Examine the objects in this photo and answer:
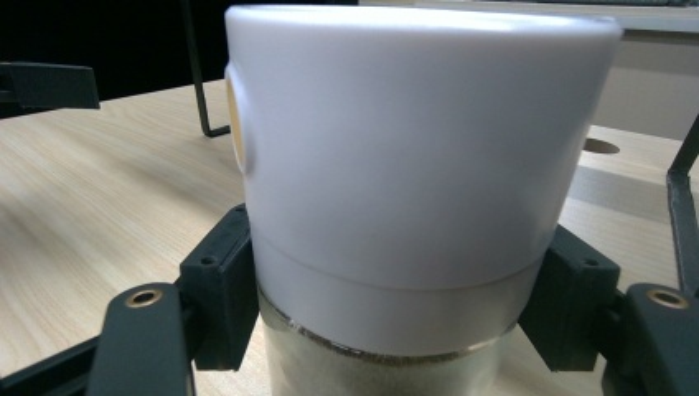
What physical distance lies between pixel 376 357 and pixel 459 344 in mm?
16

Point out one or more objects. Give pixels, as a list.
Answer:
- cap [412,165]

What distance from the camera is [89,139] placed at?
0.37 m

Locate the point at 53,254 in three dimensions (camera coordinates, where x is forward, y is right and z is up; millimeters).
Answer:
(223, -185, -35)

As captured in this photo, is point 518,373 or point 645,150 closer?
point 518,373

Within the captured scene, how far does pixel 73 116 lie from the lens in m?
0.43

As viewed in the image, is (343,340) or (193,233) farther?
(193,233)

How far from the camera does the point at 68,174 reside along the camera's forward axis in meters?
0.31

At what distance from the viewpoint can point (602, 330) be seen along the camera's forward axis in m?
0.07

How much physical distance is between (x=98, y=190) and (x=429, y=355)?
1.028 feet

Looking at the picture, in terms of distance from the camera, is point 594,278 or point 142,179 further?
point 142,179

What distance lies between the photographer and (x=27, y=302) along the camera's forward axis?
0.627 feet

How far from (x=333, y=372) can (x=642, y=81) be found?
5.590 ft

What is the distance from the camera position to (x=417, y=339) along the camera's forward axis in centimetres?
6.5

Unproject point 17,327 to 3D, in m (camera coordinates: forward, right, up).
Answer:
(0.178, -0.165, -0.064)

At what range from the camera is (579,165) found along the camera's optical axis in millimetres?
370

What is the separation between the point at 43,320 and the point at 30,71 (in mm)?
217

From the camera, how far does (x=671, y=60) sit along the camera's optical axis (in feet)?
4.05
